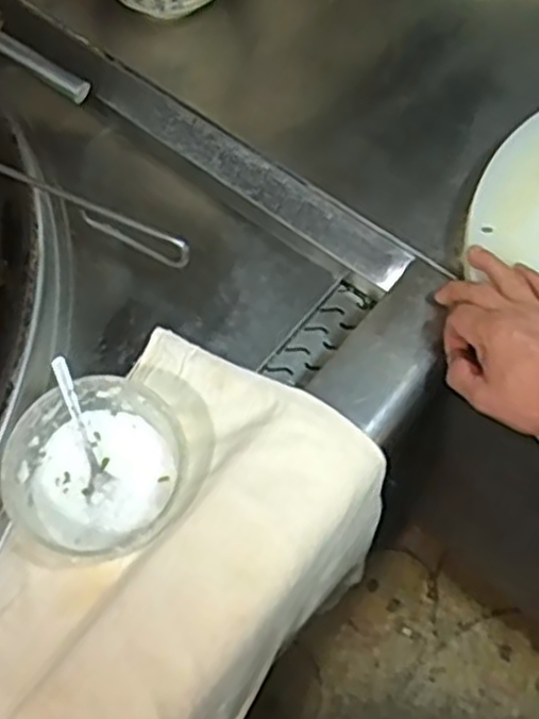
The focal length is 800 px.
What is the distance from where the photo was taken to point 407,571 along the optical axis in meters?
1.38

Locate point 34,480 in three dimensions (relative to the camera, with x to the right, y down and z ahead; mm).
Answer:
(-191, 96, 655)

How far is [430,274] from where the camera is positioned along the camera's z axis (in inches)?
28.51

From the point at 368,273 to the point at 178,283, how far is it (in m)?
0.18

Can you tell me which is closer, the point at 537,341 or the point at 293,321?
the point at 537,341

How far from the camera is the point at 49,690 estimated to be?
0.56 metres

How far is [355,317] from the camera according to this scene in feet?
2.48

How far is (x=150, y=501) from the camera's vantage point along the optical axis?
65.0 centimetres

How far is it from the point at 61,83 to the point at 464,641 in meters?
1.05

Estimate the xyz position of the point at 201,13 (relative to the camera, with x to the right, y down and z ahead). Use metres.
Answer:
(-0.077, -0.395, 0.872)

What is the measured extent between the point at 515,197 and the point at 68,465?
0.45m

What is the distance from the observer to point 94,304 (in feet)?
2.49

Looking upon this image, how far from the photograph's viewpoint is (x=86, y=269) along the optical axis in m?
0.77

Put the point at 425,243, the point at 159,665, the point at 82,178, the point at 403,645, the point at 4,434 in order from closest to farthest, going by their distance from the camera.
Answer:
the point at 159,665 < the point at 4,434 < the point at 425,243 < the point at 82,178 < the point at 403,645

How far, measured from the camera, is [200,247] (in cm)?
78.1

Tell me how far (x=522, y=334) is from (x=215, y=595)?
0.30m

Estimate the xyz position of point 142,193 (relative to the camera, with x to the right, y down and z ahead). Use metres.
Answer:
(-0.132, -0.173, 0.812)

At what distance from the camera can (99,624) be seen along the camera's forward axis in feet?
1.90

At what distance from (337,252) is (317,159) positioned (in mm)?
125

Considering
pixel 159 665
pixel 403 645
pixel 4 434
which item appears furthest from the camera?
pixel 403 645

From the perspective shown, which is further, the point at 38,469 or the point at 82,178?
the point at 82,178

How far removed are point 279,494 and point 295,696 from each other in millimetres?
766

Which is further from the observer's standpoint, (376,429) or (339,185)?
(339,185)
